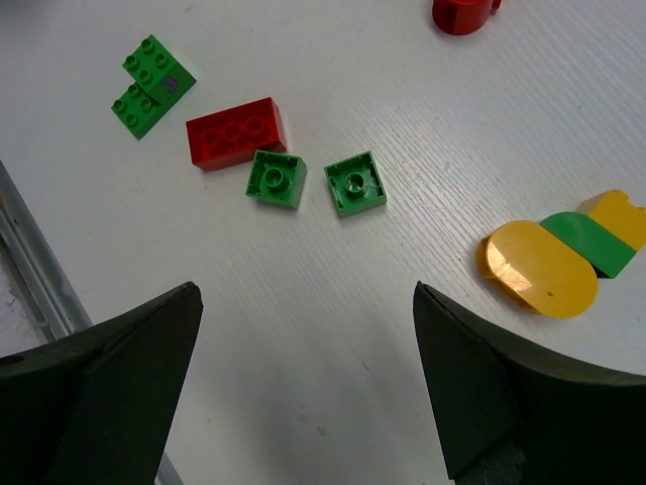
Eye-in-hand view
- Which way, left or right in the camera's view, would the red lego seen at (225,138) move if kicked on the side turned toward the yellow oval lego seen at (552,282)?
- left
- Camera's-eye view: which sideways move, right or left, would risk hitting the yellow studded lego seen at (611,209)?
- right
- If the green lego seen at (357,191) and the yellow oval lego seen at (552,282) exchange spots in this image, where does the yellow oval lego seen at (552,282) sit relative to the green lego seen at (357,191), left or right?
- left
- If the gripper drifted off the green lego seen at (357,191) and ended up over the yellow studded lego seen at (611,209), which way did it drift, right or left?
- right
